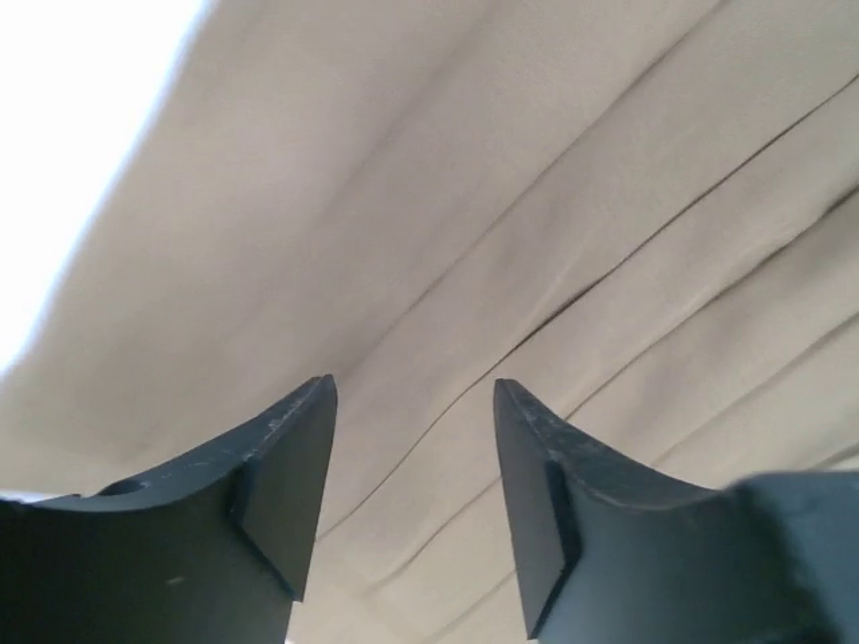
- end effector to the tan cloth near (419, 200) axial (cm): 8.1
